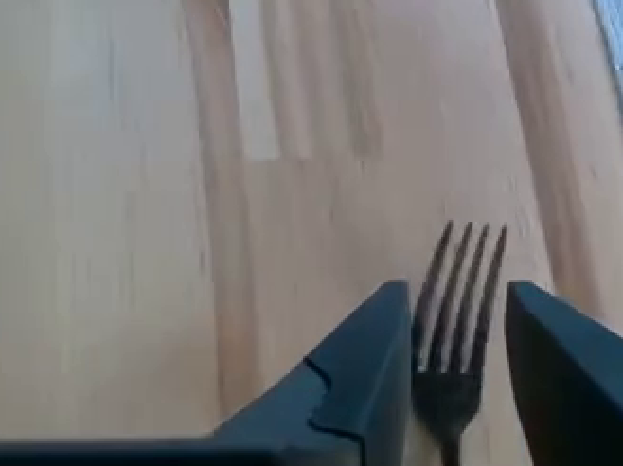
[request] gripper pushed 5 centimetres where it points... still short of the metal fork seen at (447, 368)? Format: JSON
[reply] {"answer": false}
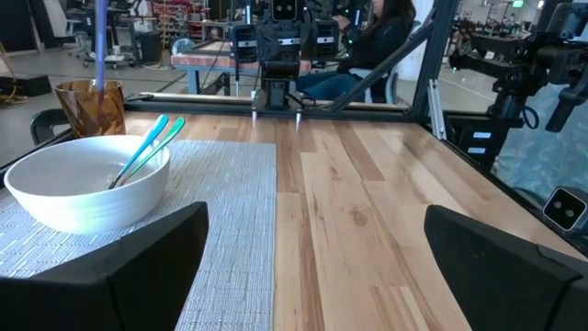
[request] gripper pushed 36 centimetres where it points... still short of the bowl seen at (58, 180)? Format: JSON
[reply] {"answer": false}
